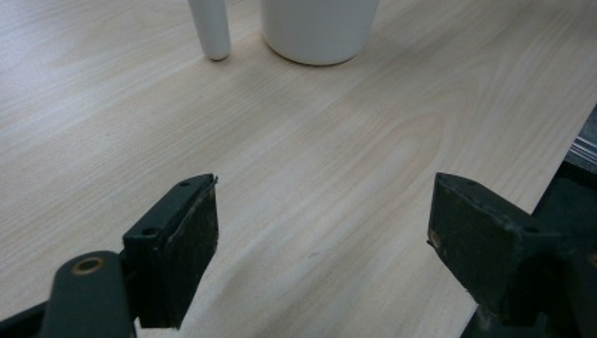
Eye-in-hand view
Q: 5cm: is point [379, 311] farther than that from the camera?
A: Yes.
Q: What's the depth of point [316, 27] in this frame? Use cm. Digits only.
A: 16.9
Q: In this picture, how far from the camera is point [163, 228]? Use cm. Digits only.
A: 6.5
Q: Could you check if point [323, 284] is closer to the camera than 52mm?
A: No.
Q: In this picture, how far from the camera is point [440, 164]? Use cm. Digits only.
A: 15.5
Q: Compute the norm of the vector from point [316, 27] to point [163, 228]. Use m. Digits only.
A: 0.143
